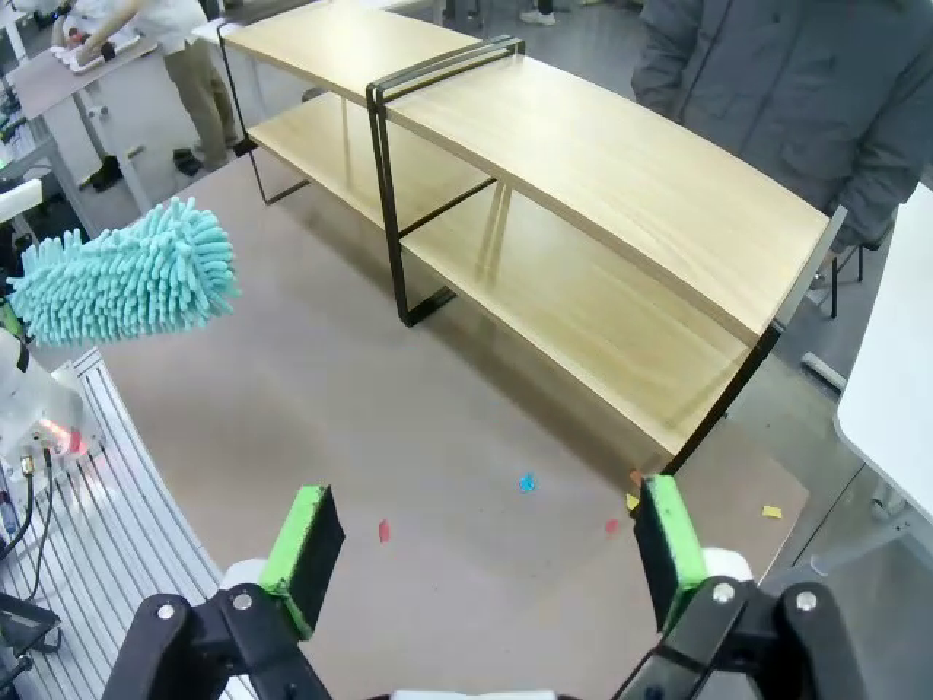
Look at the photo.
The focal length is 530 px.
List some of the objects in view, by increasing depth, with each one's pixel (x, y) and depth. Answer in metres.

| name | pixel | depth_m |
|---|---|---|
| wooden shelf | [694, 216] | 0.373 |
| teal microfiber duster | [169, 270] | 0.389 |
| wooden shelf | [653, 356] | 0.521 |
| wooden shelf | [344, 47] | 0.561 |
| white table | [884, 414] | 0.664 |
| wooden shelf | [327, 137] | 0.752 |

